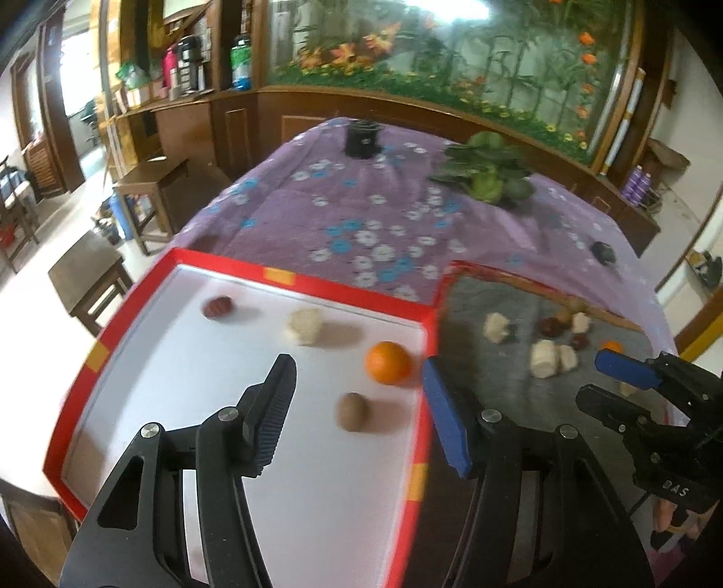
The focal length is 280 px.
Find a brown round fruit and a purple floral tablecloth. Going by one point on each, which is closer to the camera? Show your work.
Brown round fruit: pixel (351, 410), depth ≈ 16.5 cm
Purple floral tablecloth: pixel (362, 213), depth ≈ 34.7 cm
Compare the depths: 16.5 < 34.7
Closer: brown round fruit
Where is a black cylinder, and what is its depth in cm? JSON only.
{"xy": [363, 138], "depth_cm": 43.1}
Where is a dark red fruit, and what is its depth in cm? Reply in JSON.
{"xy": [218, 308], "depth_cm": 21.6}
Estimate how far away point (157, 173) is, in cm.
94.1
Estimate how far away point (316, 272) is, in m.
0.274
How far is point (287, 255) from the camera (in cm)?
28.5
